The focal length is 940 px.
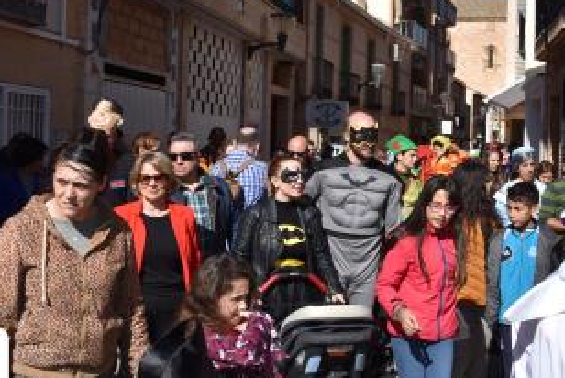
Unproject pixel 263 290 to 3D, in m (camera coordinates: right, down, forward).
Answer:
(-0.11, 0.60, 5.64)

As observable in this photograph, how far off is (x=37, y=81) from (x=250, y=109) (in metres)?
9.74

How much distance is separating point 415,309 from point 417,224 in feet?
1.56

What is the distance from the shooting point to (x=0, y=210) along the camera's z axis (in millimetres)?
6936

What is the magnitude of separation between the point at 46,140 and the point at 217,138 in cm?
210

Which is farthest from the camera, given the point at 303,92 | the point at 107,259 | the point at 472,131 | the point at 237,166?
the point at 472,131

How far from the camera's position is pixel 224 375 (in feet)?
12.5

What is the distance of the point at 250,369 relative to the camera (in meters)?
3.99

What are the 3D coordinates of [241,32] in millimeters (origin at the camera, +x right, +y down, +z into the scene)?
(-791, -3023, 18122)

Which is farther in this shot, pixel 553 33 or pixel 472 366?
pixel 553 33

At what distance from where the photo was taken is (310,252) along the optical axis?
5.81 metres

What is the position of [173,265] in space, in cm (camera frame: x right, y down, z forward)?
(-59, 41, 523)

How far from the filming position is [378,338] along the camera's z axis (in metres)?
4.59

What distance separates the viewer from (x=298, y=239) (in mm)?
5759

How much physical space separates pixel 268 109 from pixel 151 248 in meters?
16.5

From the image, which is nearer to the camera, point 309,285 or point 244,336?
point 244,336

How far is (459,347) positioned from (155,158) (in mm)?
1946

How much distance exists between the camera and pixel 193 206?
6.31 metres

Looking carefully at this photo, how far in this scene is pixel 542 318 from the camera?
3.35m

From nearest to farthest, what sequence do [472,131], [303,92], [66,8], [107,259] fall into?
1. [107,259]
2. [66,8]
3. [303,92]
4. [472,131]

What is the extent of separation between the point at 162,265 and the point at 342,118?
37.9ft

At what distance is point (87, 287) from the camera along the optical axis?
3807mm

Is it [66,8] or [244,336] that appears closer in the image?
[244,336]
